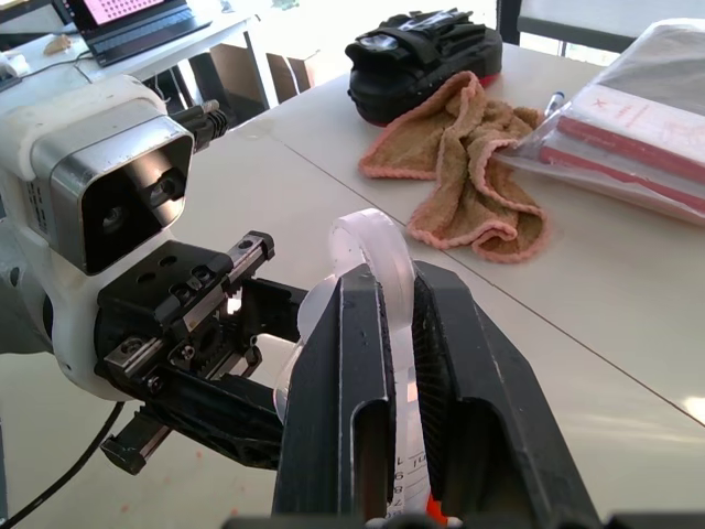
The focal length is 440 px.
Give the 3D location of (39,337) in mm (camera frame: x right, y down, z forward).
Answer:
(-127, 31, 177)

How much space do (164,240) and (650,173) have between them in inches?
15.16

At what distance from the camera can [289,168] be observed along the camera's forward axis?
1.823 ft

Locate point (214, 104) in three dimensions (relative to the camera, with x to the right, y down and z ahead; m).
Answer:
(-0.051, -0.061, 0.167)

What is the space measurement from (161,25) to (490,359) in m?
1.587

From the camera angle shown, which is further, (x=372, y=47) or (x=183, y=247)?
(x=372, y=47)

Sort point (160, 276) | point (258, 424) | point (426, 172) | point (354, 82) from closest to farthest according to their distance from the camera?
point (258, 424) → point (160, 276) → point (426, 172) → point (354, 82)

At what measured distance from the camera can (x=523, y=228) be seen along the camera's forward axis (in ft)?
1.303

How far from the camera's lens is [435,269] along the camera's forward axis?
90 millimetres

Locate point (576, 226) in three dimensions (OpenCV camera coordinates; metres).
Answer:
(0.207, -0.032, 0.392)

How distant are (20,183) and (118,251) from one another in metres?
0.030

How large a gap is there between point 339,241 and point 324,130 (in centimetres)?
53.3

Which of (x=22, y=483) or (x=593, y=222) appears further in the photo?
(x=593, y=222)

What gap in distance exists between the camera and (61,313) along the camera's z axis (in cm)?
14.4

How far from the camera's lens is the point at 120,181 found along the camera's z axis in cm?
11.2

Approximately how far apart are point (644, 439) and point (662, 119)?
278mm

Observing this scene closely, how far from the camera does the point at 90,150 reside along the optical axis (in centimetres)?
10.7

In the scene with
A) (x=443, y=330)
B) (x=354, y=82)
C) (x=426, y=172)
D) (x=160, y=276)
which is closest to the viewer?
(x=443, y=330)

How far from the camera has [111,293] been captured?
140mm

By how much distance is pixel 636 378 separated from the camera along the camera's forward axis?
28.7cm

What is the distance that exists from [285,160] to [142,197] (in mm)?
463

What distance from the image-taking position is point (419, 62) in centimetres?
54.3

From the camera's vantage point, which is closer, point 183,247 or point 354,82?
point 183,247
